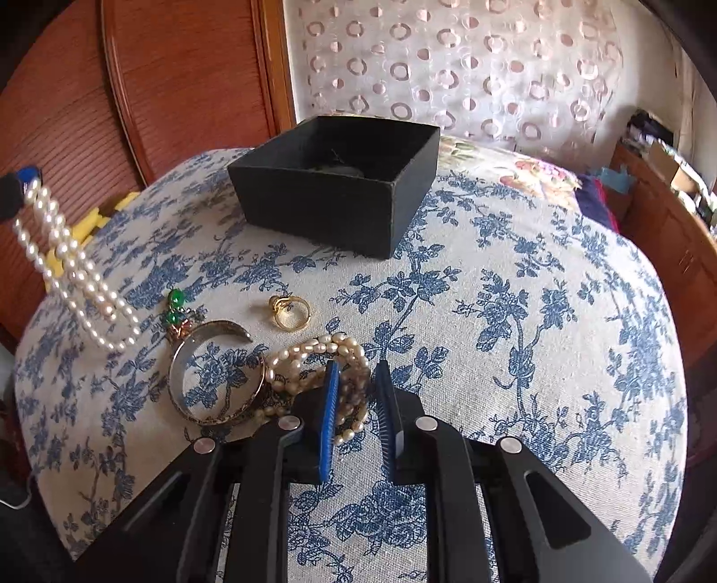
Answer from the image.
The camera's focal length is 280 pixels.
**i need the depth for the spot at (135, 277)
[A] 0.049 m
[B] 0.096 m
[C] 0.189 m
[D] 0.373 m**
C

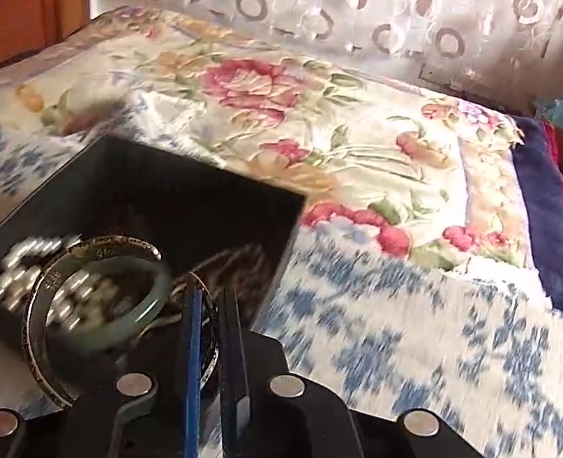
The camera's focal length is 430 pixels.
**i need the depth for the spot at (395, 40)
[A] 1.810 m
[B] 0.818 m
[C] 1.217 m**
A

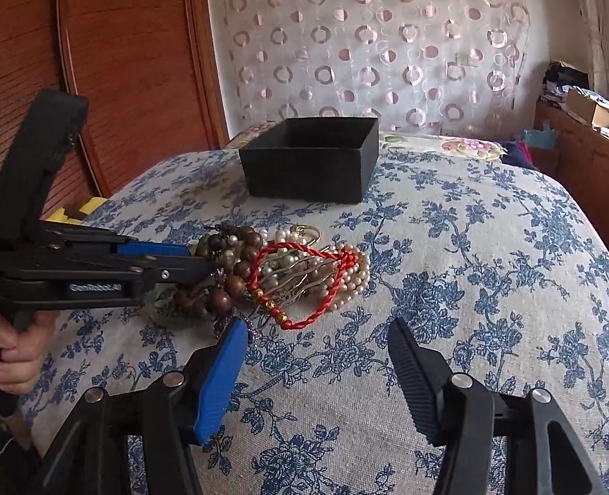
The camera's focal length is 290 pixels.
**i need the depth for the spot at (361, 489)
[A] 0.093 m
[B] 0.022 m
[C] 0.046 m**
A

